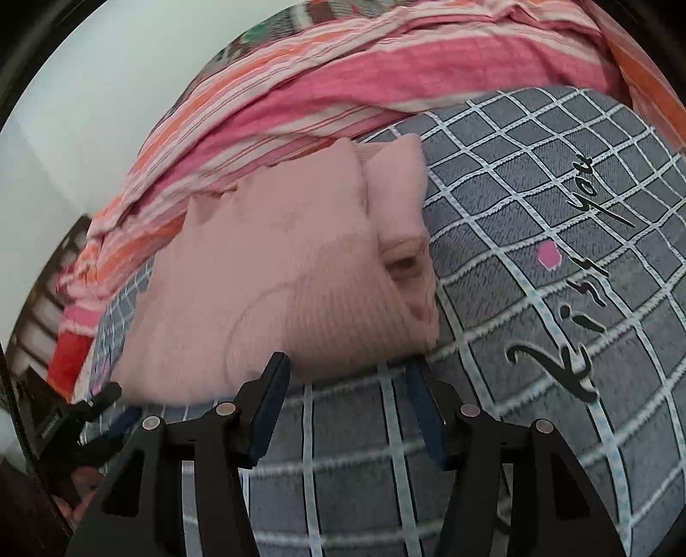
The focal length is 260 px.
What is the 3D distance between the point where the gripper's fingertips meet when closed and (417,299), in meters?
0.047

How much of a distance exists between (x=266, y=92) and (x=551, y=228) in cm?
31.7

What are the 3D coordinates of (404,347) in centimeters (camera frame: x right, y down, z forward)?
(2.4, 2.4, 11.0)

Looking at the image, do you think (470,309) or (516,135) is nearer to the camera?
(470,309)

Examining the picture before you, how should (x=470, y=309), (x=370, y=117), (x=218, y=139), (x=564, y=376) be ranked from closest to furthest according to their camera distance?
(x=564, y=376) < (x=470, y=309) < (x=370, y=117) < (x=218, y=139)

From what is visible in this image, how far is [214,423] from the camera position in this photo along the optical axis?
66mm

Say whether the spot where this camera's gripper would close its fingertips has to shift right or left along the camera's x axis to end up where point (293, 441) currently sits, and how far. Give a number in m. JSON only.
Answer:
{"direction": "left", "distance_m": 0.029}

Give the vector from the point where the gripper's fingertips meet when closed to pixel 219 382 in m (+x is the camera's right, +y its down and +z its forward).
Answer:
(-0.083, 0.022, 0.018)

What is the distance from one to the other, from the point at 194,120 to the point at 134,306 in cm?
32.8

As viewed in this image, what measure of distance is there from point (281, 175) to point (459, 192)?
0.608ft

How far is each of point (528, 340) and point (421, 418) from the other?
57mm

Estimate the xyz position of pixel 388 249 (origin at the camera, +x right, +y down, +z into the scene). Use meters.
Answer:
(0.022, -0.023, 0.142)

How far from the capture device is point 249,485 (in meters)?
0.107

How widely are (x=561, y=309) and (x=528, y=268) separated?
3.1 cm

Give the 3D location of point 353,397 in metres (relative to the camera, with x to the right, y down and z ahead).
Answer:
(0.003, 0.051, 0.121)

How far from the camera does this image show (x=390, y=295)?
0.362 feet

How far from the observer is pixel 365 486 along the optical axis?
0.292 feet

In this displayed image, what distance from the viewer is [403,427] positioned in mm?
100

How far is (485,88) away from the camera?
0.640 feet

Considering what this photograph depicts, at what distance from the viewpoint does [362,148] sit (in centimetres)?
23.0

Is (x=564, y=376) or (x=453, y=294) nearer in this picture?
(x=564, y=376)

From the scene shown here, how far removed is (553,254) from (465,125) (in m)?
0.157

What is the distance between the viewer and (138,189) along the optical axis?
1.060 feet

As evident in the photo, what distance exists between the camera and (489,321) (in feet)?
0.362

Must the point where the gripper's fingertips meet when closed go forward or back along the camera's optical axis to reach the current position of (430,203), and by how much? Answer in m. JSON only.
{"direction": "forward", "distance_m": 0.054}

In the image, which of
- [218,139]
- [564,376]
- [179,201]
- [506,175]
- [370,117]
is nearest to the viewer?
[564,376]

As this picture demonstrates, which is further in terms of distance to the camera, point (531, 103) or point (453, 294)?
point (531, 103)
